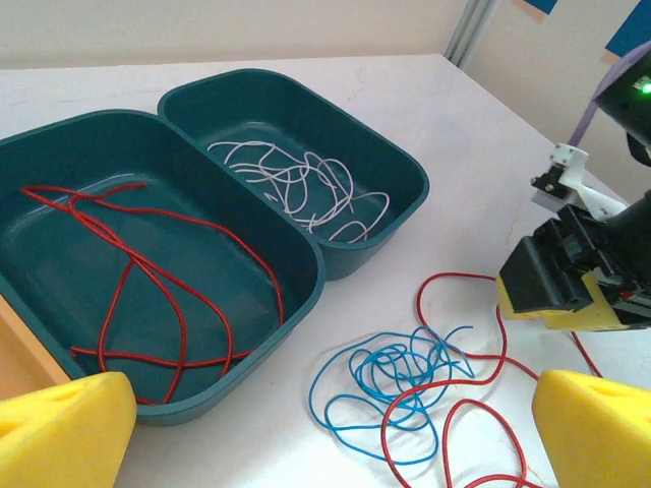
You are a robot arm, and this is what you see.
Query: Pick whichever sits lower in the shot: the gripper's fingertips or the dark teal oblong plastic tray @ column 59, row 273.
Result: the gripper's fingertips
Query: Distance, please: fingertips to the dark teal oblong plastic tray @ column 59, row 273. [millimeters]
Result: 282
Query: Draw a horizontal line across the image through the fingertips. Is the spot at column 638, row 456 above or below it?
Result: below
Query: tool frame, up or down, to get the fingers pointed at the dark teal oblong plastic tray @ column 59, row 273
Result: down
